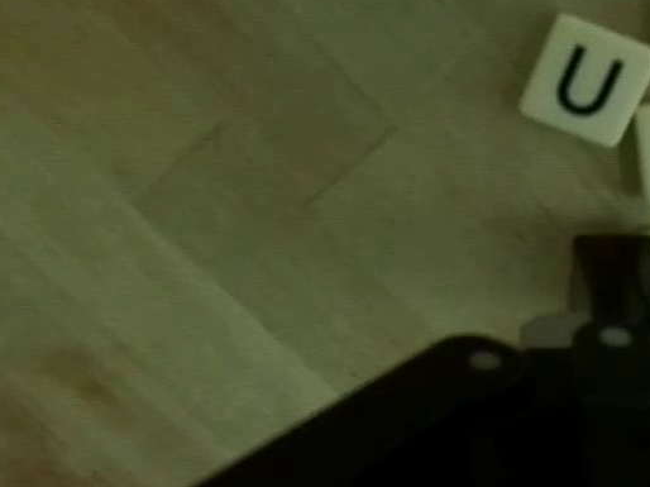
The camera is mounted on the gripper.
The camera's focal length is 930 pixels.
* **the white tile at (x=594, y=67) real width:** 2 cm
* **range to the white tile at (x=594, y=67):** 16 cm
